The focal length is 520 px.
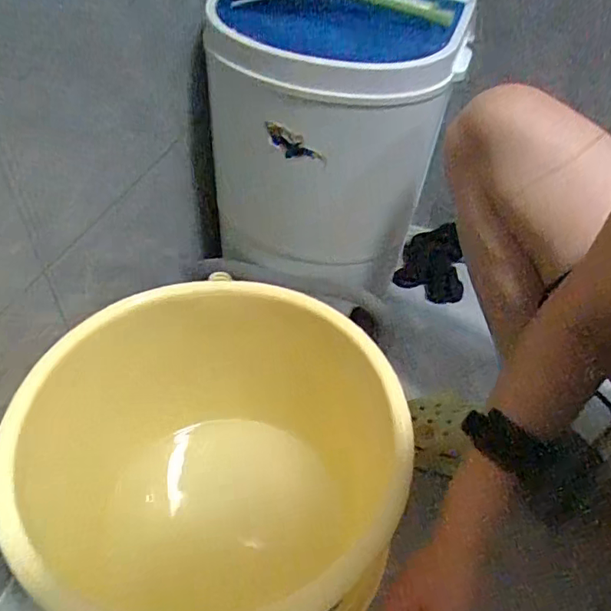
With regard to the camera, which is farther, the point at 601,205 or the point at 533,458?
the point at 601,205

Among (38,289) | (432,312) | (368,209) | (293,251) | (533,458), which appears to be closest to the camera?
(533,458)

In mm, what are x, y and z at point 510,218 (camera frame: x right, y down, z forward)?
(228, -97, 574)

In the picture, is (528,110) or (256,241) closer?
(528,110)

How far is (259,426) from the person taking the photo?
0.656m

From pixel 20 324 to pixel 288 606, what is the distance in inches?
13.42

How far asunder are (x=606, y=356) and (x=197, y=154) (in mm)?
459

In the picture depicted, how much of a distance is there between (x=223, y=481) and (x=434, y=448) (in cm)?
26.9

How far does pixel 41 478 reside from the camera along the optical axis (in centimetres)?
53.1

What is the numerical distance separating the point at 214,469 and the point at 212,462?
11mm

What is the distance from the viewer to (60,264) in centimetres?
57.3

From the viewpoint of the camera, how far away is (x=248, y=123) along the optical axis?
57.2 cm

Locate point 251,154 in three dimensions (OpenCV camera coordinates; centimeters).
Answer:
(-6.2, -17.4, 59.8)

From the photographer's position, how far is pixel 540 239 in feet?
1.913

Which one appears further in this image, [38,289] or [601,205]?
[601,205]

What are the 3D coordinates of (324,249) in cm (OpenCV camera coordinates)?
(2.6, -7.7, 72.1)

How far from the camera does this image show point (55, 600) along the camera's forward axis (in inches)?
12.14

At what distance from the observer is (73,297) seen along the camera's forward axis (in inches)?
23.66

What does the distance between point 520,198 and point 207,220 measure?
15.45 inches

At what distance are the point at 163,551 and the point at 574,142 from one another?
2.180ft

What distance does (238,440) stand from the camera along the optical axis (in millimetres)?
652

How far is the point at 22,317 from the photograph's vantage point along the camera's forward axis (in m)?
0.482

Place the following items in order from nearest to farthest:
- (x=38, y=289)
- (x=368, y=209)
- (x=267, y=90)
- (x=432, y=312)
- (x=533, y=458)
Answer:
(x=533, y=458) < (x=38, y=289) < (x=267, y=90) < (x=368, y=209) < (x=432, y=312)
